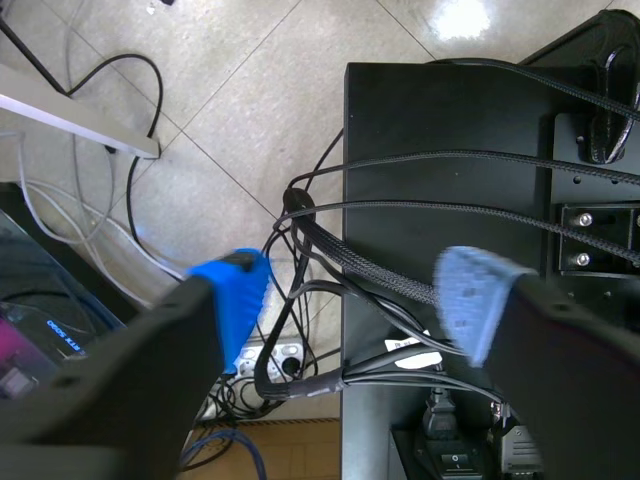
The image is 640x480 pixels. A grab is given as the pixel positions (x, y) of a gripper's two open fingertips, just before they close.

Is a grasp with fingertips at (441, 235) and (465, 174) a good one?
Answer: Yes

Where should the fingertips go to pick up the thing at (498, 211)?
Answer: [[425, 225], [431, 184]]

